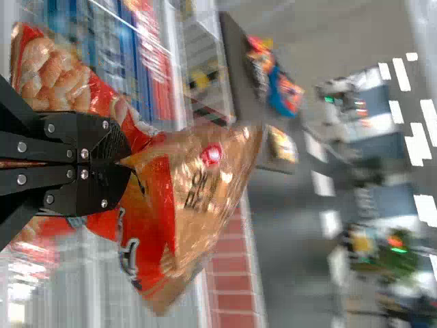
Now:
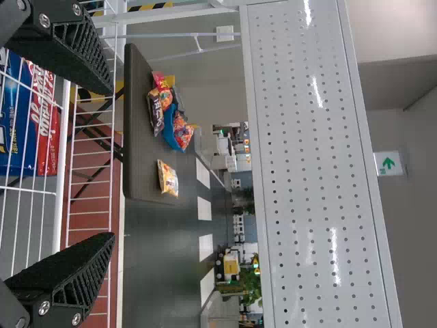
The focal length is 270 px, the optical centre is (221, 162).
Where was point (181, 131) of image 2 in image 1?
[288, 92]
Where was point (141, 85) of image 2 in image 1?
[240, 53]
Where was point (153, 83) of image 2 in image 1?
[250, 47]
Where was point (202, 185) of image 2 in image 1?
[316, 159]
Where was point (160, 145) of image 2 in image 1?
[269, 111]
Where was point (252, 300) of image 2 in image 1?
[395, 281]
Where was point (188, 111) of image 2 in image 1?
[290, 75]
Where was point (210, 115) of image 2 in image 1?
[316, 74]
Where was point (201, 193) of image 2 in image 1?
[316, 167]
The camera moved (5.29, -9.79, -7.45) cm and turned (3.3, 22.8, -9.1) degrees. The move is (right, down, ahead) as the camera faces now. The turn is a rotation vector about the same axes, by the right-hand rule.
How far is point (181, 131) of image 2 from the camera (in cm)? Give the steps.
Match in image 1: (288, 92)
Lens distortion: small
Corrected for the turn = (288, 92) rotated by (-3.3, -22.8, 9.1) degrees = (188, 113)
Parallax in y = 113 − 131 = -18 px
Pixels from centre = 113 − 162 = -49 px
Depth = (focal length × move down − pixels from centre × move ahead) / parallax = (270 × (-9.79) − (-49) × (-7.45)) / (-18) = (-2643.3 − 365.05) / (-18) = -3008.35 / (-18) = 167.1 cm
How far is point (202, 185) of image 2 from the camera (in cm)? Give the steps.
Match in image 1: (316, 159)
Lens distortion: small
Corrected for the turn = (316, 159) rotated by (-3.3, -22.8, 9.1) degrees = (203, 180)
Parallax in y = 180 − 185 = -5 px, too small to triangulate
Depth ≈ 641.5 cm
